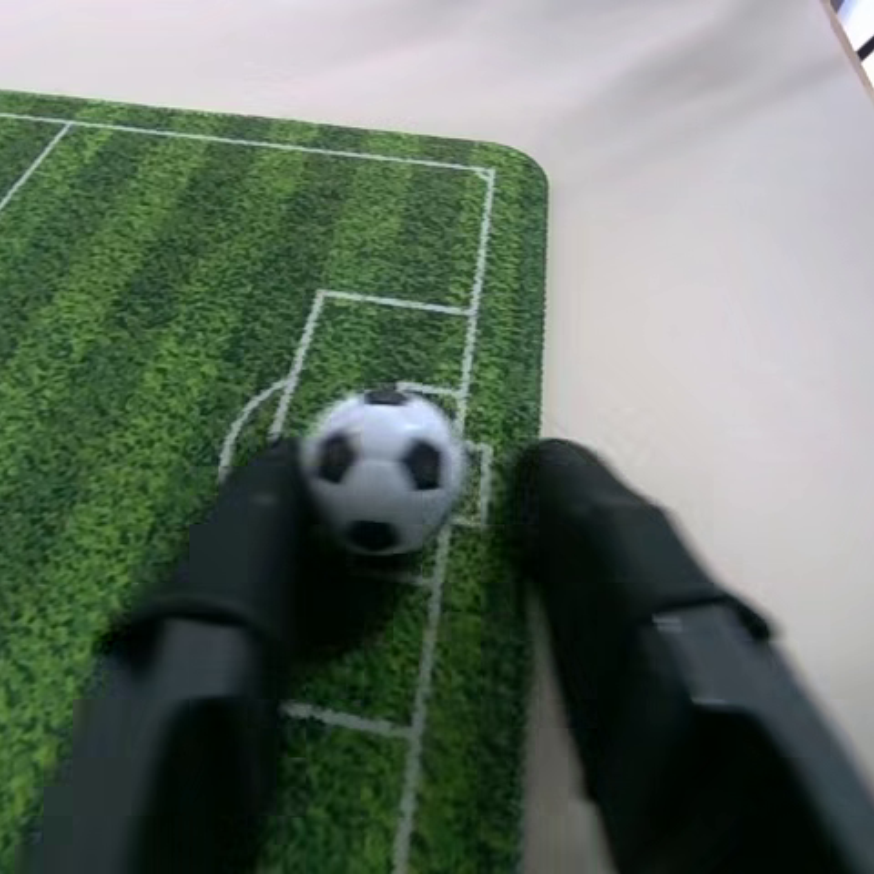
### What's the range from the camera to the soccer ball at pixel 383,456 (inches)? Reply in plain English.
Seen from the camera, the soccer ball at pixel 383,456 lies at a depth of 3.2 in.

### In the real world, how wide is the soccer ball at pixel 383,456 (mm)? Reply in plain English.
The width of the soccer ball at pixel 383,456 is 18 mm.

